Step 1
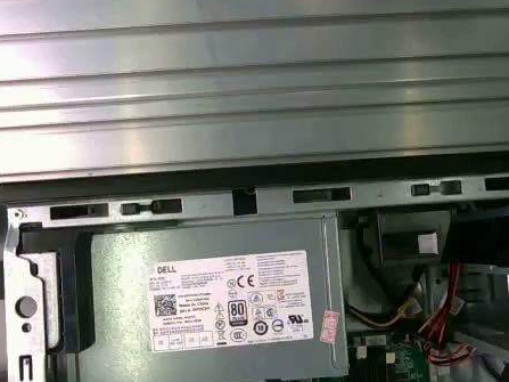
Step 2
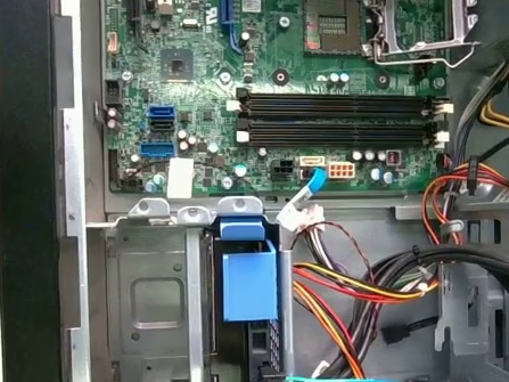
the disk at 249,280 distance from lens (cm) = 17.1
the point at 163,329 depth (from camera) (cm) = 31.3
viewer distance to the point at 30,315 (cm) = 14.6
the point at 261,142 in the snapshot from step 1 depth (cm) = 38.5
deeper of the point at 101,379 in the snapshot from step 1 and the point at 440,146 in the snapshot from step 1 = point at 440,146 in the snapshot from step 1
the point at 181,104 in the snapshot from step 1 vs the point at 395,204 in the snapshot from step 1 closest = point at 395,204 in the snapshot from step 1
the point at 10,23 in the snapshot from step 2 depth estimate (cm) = 15.2
